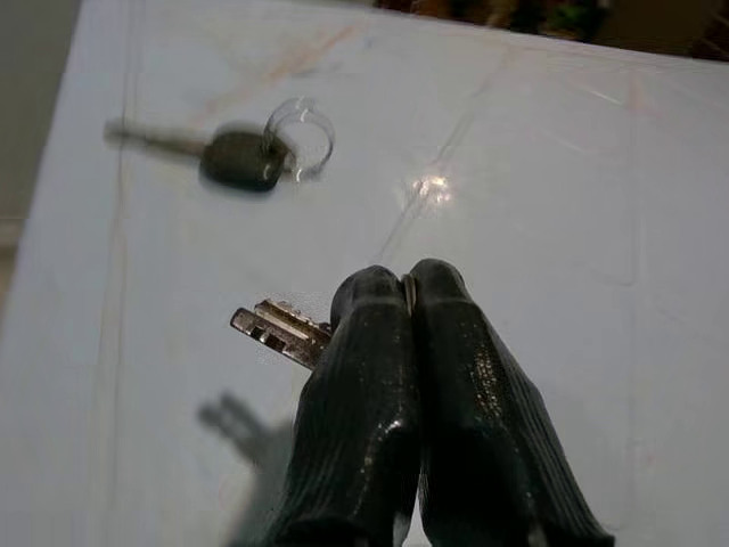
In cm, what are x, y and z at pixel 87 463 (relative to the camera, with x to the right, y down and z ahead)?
(-6.6, 4.9, 11.1)

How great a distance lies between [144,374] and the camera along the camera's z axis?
0.429 ft

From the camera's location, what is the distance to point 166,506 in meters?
0.110

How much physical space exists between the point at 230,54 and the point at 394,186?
142 mm

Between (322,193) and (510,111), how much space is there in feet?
0.609

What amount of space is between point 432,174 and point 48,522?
203 mm

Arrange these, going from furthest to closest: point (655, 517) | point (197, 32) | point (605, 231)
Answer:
point (197, 32), point (605, 231), point (655, 517)

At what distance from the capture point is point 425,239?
0.665 feet

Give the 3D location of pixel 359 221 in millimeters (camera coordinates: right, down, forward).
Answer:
(-1, -18, 200)

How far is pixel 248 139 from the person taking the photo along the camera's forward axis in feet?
0.653

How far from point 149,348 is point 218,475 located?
44 mm

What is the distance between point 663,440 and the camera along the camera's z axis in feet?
0.528

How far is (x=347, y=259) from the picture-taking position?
183 millimetres

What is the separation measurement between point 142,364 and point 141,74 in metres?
0.173

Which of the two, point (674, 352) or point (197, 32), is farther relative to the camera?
point (197, 32)

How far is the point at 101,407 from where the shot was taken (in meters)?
0.121

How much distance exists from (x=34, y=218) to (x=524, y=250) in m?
0.197

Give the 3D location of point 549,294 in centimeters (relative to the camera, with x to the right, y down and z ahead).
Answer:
(8.2, 1.4, 19.9)

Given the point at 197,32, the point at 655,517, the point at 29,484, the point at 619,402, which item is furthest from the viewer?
the point at 197,32

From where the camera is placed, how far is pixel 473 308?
0.251 ft

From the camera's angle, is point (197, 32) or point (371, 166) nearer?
point (371, 166)

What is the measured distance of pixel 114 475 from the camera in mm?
111
